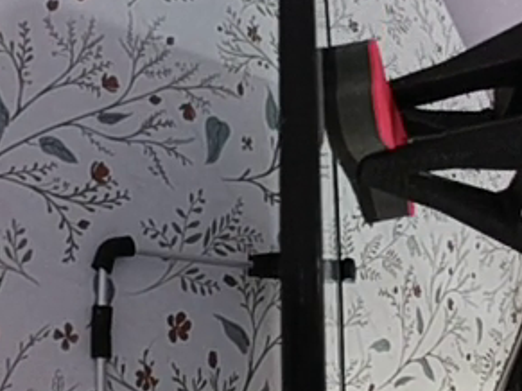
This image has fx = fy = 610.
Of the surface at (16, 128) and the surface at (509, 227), the surface at (16, 128) is lower.
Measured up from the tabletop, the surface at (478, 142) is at 197 mm.
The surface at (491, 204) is 184 mm above the tabletop.
